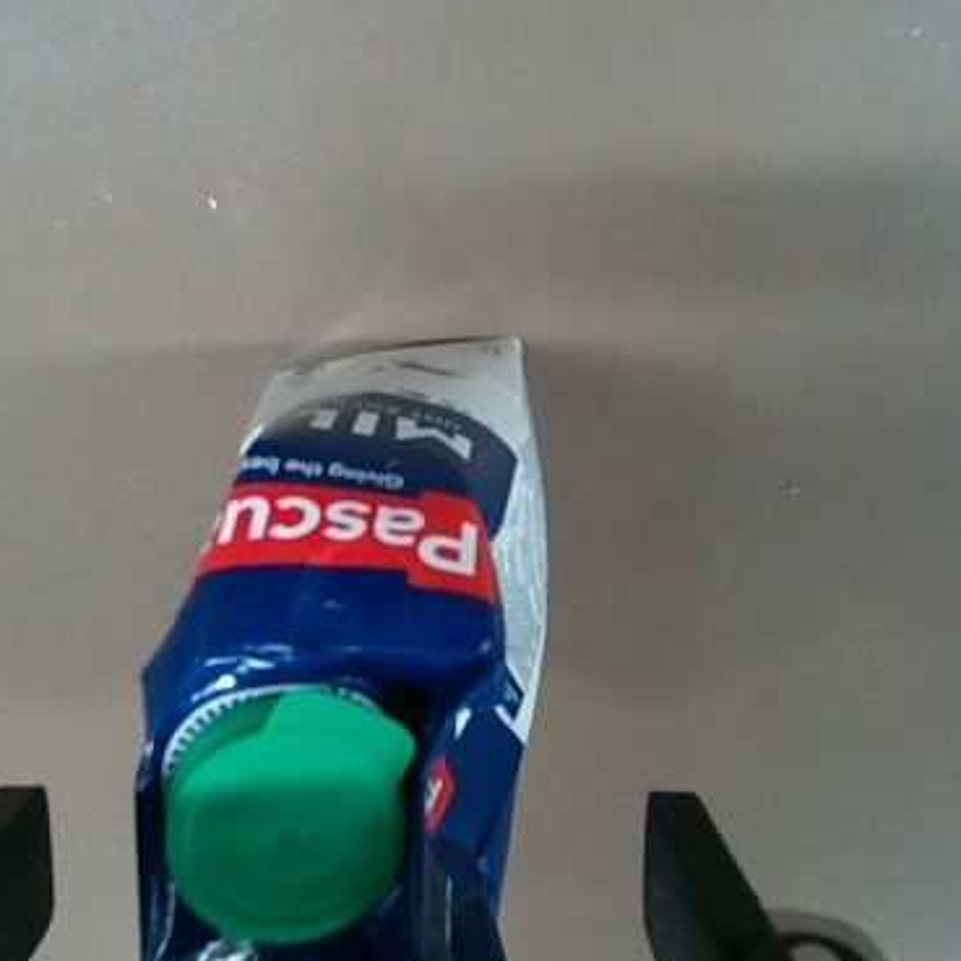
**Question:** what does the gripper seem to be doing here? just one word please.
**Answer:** grasping

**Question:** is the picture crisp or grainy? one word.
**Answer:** grainy

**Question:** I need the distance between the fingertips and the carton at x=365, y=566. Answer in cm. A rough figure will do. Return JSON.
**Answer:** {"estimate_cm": 6}

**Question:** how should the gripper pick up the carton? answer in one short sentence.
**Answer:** grip it gently by its sides so it doesn't get crushed.

